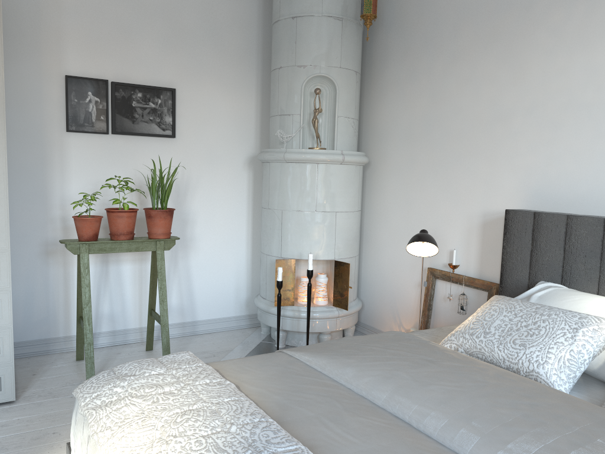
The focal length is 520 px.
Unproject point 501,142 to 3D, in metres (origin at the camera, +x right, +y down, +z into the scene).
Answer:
(1.07, -0.51, 2.83)

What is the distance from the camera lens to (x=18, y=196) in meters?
3.18

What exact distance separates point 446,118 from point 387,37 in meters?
0.84

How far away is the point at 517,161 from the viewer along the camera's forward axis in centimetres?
275

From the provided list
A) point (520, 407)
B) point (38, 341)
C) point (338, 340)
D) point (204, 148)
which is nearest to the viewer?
point (520, 407)

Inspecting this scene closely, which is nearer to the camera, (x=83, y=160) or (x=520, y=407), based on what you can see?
(x=520, y=407)

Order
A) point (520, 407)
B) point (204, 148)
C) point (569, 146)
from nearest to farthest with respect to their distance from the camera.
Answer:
point (520, 407)
point (569, 146)
point (204, 148)

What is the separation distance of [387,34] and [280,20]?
753 mm

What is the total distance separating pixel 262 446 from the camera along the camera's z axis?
43.9 inches

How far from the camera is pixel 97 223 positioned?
2.94 metres

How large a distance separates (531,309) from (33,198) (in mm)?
2863

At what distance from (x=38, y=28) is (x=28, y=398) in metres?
2.12

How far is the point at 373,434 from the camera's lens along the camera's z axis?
1.30 meters

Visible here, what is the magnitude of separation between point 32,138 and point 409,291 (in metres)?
2.56

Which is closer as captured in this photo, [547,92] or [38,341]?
[547,92]

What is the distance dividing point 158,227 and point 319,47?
4.96 ft

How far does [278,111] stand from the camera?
11.4 feet

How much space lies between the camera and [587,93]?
2.41 m

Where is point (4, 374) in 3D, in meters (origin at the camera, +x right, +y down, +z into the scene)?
(-1.47, 0.68, 2.59)

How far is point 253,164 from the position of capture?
12.9ft

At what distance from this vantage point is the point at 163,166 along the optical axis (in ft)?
11.8

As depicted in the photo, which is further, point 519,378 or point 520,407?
point 519,378

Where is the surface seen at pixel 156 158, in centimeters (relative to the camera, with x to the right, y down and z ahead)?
(-99, -53, 357)
